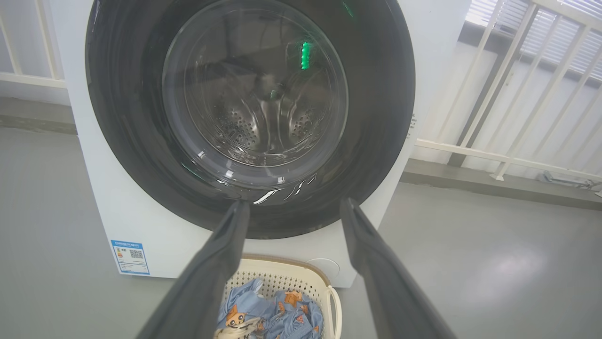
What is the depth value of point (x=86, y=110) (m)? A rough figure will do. 0.36 m
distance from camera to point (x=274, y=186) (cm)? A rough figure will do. 46 cm
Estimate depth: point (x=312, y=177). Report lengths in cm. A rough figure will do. 44 cm
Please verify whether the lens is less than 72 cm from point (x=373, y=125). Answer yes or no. yes
